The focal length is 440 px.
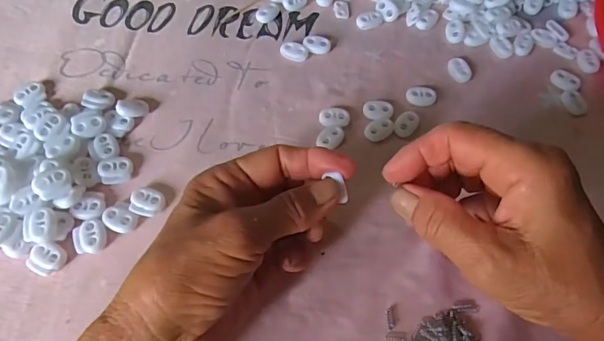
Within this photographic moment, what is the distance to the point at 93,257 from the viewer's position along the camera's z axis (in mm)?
273

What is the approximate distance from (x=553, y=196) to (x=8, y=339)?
29.6cm

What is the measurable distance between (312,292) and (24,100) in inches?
9.83

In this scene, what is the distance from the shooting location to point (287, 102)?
1.101 feet

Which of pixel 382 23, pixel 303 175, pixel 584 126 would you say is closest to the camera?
pixel 303 175

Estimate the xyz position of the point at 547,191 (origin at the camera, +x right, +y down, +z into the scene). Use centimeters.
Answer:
(10.8, 0.9, 19.6)

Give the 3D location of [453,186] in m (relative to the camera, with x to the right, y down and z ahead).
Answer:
(0.089, 0.010, 0.261)

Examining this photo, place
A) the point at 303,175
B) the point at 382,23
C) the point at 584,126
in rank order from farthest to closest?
the point at 382,23
the point at 584,126
the point at 303,175

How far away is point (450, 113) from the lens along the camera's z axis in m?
0.337

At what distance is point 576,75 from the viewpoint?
355 mm

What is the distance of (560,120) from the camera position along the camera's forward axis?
1.110ft

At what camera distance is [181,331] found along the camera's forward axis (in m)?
0.194

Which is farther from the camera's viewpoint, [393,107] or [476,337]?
[393,107]

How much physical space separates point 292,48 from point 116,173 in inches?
6.41

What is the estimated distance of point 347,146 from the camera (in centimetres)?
31.9

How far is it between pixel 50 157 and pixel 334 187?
0.194 m

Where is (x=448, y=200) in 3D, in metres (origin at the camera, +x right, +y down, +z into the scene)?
(0.073, 0.015, 0.220)

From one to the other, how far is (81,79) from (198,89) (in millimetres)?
90

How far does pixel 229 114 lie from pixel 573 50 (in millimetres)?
284

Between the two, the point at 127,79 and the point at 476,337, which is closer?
the point at 476,337

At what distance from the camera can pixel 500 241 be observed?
20.3 cm

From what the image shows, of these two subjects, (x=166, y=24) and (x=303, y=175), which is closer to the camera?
(x=303, y=175)

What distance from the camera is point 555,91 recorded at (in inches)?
13.63
